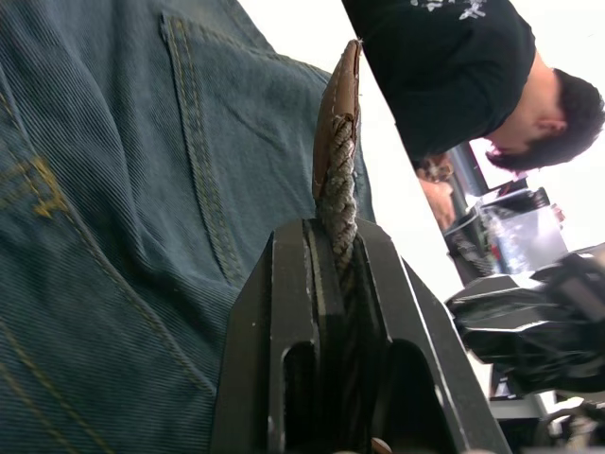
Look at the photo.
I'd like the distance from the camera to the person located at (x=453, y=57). Somewhere near 72.0 cm.
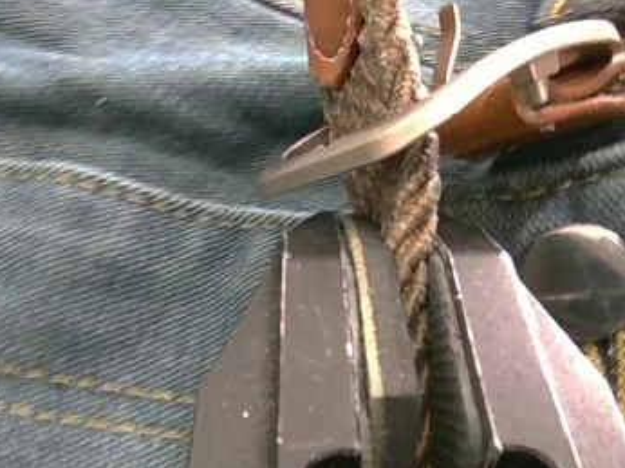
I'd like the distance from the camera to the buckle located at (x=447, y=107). Somewhere near 7.5 cm.
